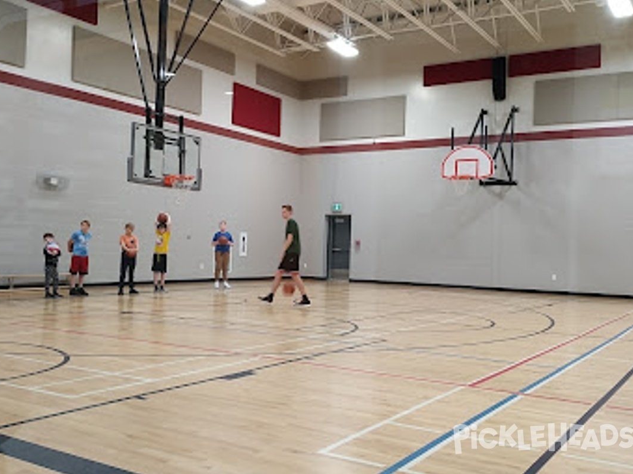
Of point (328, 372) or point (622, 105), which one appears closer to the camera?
point (328, 372)

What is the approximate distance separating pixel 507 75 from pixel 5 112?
44.1ft

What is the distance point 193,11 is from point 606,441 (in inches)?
614

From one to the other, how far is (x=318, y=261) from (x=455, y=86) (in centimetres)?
715

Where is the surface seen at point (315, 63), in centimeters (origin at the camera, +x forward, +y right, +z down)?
(2242, -2, -585)

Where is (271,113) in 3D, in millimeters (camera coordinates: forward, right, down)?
(21720, -1475, -4044)

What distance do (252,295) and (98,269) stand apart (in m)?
4.13

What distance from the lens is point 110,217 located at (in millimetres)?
16199

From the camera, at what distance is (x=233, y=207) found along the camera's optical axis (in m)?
20.2

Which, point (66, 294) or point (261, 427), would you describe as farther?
point (66, 294)

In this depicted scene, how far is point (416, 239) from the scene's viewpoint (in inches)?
817

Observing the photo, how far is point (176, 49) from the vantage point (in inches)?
565

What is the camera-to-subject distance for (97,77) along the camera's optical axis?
52.1 feet

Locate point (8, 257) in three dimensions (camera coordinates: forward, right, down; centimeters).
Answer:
(1376, -642, 43)

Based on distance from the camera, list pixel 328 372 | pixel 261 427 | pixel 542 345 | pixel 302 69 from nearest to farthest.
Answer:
pixel 261 427
pixel 328 372
pixel 542 345
pixel 302 69

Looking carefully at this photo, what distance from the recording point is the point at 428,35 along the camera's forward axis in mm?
19911

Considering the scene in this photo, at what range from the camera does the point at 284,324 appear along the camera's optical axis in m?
9.20

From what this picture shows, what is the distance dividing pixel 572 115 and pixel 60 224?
13742 millimetres

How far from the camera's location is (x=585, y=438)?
12.9ft

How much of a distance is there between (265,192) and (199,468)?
18480mm

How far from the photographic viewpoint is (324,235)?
73.5ft

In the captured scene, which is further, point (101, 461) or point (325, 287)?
point (325, 287)

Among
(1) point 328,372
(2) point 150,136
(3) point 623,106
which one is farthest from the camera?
(3) point 623,106
